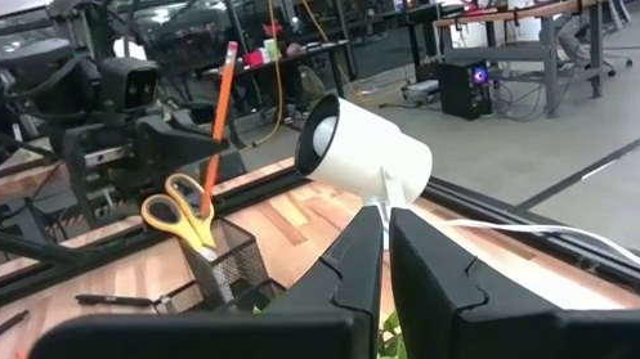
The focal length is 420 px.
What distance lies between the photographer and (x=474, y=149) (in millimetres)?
2840

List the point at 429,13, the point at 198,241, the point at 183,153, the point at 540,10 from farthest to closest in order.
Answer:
the point at 429,13, the point at 540,10, the point at 198,241, the point at 183,153

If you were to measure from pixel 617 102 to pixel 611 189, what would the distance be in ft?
4.664

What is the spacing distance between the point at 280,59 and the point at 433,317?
428.5 centimetres

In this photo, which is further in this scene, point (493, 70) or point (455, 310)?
point (493, 70)

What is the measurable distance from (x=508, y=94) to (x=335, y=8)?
2.242 m

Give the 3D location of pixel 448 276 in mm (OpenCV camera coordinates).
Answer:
(22, 16, 69)

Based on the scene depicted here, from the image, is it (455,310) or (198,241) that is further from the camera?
(198,241)

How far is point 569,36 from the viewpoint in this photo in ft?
10.166

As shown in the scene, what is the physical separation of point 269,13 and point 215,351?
486.5 cm

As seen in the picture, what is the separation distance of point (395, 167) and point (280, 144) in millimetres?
3357

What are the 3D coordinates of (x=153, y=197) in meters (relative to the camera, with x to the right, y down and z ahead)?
(-0.182, 0.019, 0.478)

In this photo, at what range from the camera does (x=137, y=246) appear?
726 mm

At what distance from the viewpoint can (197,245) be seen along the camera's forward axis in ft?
1.582

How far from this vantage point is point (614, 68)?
356.1 centimetres

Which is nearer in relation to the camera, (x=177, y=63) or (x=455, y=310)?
(x=455, y=310)

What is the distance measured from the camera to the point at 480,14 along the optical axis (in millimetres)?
3101

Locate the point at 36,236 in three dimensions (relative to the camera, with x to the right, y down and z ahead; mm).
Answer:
(-1036, 206, 1626)

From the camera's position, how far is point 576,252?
41.9 centimetres

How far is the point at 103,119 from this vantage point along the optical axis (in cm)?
42.6

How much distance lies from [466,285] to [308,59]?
468.5 centimetres

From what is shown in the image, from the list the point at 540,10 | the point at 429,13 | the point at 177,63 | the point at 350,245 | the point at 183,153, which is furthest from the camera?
the point at 177,63

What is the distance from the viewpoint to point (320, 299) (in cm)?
6.2
